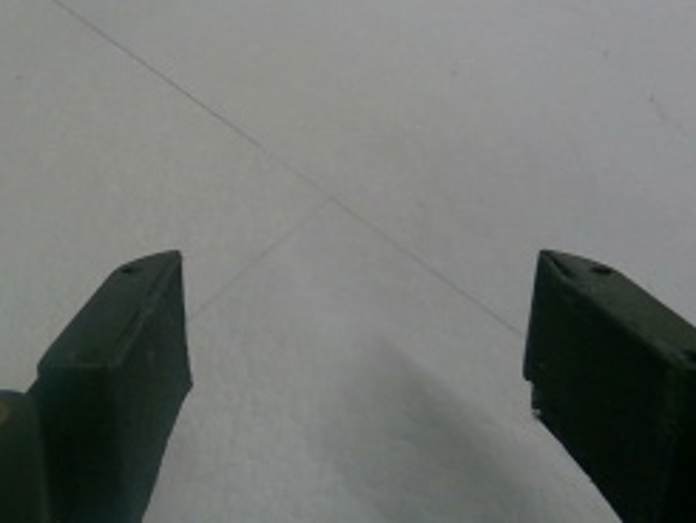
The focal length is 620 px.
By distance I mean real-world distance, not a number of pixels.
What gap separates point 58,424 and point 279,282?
0.09 m

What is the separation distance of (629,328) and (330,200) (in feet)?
0.34

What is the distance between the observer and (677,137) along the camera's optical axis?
0.18 metres

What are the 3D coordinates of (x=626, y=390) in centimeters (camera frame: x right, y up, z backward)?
(3.3, -1.6, -7.7)

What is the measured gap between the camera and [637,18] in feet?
0.68

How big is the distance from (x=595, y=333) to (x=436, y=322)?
2.63 inches

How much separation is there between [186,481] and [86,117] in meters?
0.12

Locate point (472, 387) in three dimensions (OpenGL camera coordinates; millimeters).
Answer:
(27, -28, -140)

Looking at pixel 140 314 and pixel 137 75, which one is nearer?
pixel 140 314

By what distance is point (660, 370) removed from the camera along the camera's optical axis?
0.232 feet

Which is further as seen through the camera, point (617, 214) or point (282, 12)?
point (282, 12)

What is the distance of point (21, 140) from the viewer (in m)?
0.18

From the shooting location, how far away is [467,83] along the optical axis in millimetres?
191

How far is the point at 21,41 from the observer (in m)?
0.21

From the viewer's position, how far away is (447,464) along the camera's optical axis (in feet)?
0.43

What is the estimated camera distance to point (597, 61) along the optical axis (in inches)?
7.69

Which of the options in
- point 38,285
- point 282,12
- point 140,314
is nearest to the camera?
point 140,314

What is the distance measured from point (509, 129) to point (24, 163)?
0.14 m

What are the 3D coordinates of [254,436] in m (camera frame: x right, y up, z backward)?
(-0.021, -0.038, -0.134)

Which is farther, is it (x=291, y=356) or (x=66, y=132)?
(x=66, y=132)

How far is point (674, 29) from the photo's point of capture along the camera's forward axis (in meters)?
0.20

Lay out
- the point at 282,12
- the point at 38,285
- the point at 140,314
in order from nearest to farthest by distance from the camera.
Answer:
the point at 140,314, the point at 38,285, the point at 282,12

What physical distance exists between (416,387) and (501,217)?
5.3 cm
